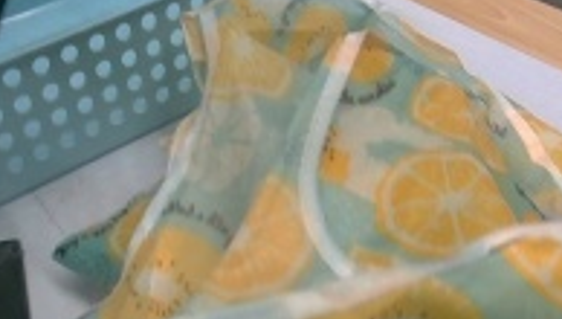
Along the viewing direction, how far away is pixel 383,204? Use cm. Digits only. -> 21.3
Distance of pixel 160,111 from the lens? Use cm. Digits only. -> 37.0
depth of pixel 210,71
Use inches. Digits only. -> 10.5
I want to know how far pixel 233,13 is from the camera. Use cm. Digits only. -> 27.5
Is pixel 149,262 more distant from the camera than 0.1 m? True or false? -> True
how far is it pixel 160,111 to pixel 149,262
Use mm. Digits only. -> 160
